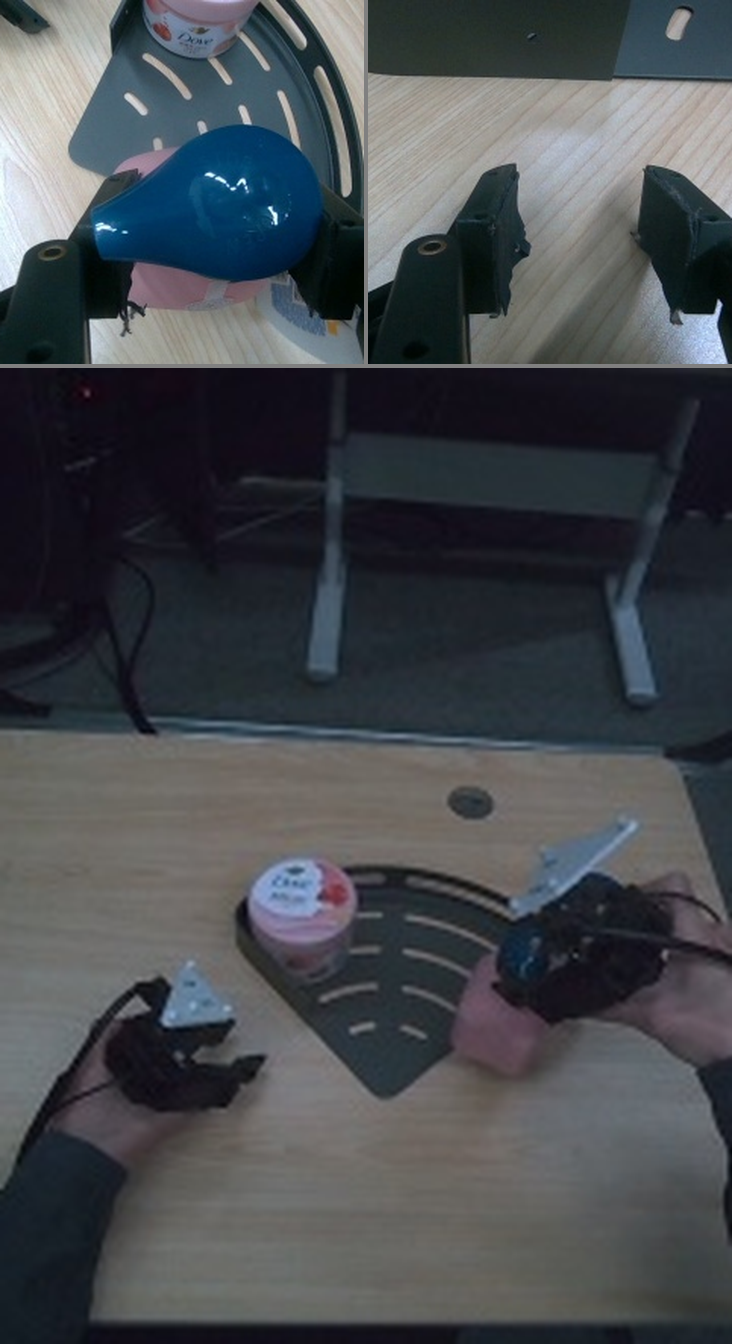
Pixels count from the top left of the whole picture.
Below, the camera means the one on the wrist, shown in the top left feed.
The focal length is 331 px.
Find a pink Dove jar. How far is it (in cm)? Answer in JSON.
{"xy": [196, 23], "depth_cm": 24.0}
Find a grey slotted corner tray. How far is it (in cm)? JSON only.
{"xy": [181, 83], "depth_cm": 28.2}
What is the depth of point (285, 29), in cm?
29.7
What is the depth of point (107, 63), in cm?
27.8
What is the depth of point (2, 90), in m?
0.260
